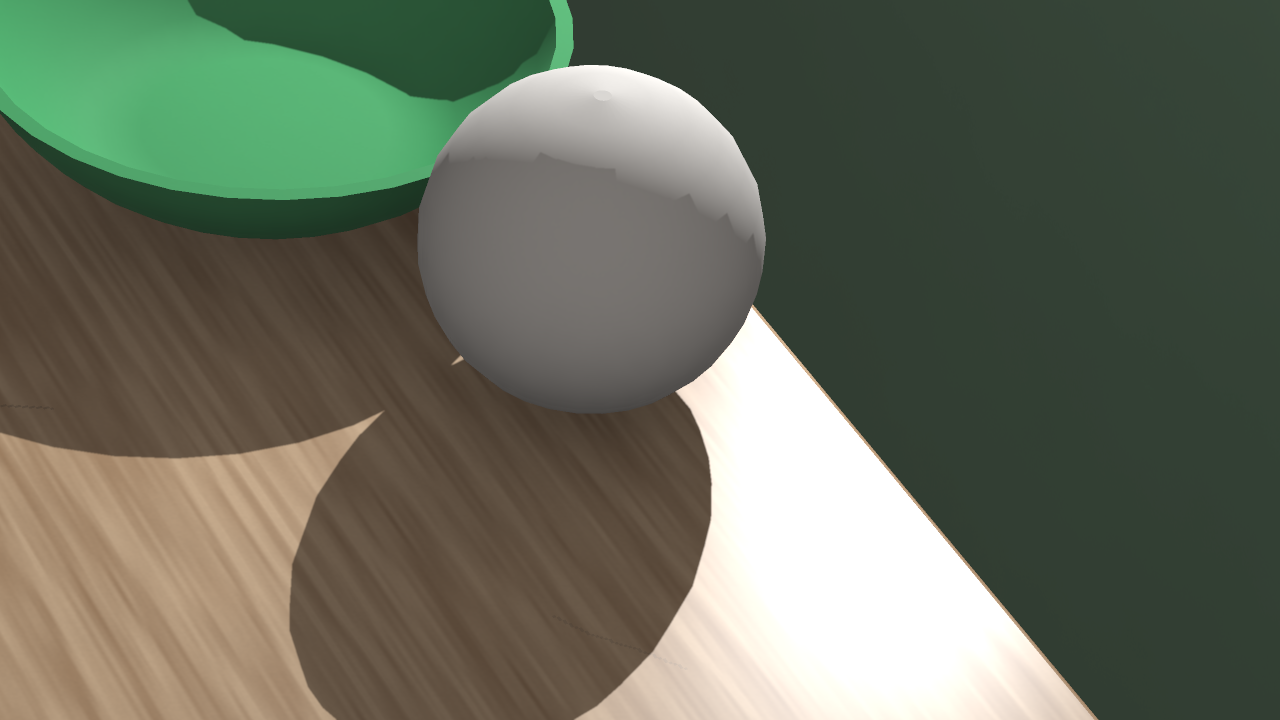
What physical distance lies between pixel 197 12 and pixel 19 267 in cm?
7.5

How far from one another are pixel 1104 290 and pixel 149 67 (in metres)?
0.486

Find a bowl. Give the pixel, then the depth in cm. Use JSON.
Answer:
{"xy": [263, 100], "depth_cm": 79.4}

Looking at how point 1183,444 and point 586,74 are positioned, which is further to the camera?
point 1183,444

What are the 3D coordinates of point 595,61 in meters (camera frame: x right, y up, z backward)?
(-0.015, 0.101, -1.509)

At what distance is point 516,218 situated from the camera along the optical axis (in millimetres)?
701

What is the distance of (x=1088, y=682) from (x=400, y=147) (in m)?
0.553

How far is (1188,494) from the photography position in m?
1.218

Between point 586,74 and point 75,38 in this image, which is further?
point 75,38

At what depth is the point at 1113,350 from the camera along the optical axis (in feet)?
4.058

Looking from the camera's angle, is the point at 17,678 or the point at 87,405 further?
the point at 87,405

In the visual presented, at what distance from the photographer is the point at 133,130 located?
784 mm

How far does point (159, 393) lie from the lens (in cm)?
73.3

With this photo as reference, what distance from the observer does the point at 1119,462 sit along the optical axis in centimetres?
124.8

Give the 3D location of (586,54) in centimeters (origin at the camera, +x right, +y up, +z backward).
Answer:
(-1.8, 10.4, -151.4)

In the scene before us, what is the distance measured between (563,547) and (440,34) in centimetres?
13.2

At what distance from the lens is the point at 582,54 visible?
4.978ft

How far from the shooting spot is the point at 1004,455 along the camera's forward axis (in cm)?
130.9
